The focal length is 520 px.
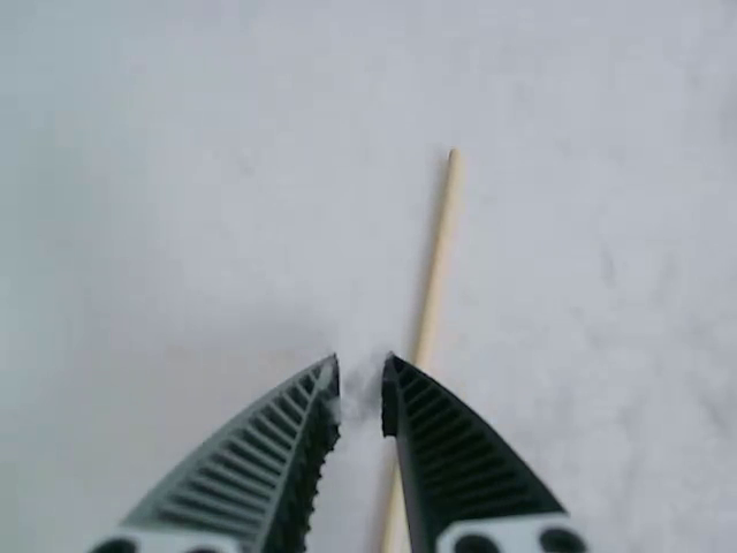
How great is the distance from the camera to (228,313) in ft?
0.52

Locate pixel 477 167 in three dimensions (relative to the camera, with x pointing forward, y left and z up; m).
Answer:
(0.154, -0.035, 0.030)

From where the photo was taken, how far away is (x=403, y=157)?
0.16 m

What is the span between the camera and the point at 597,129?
152mm

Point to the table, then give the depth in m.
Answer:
(173,173), 0.166 m

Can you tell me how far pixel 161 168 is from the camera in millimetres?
167

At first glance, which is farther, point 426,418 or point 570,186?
point 570,186

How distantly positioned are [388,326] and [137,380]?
0.08 metres

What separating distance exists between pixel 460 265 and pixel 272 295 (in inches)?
2.23

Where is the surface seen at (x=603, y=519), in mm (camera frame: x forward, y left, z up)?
(147, -69, -69)

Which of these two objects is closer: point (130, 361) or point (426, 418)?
point (426, 418)

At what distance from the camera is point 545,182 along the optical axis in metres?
0.15

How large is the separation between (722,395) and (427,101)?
118 millimetres

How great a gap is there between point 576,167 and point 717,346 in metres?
0.06

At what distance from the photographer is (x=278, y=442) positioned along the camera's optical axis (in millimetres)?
102

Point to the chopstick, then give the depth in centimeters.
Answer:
(434, 259), 15.3 centimeters

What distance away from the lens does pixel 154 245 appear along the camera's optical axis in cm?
16.4

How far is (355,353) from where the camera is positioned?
0.15 meters
